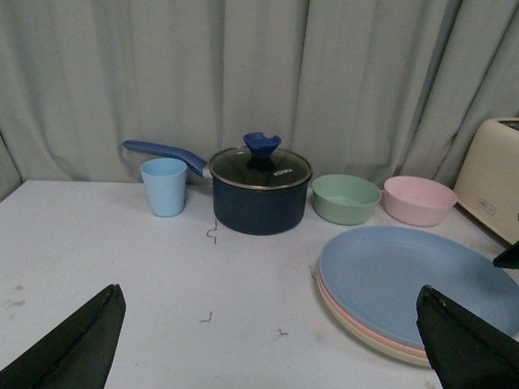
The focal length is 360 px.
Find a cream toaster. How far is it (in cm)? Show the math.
Location: (496, 176)
Endpoints: (486, 121), (486, 226)
Apparent span = 226 − 121 = 105 px
Physical span ≈ 18.1 cm
Depth = focal length × physical span ÷ apparent span = 360 × 18.1 ÷ 105 = 62.1 cm
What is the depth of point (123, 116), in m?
0.64
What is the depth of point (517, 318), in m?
0.38
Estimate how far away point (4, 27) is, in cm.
54.5
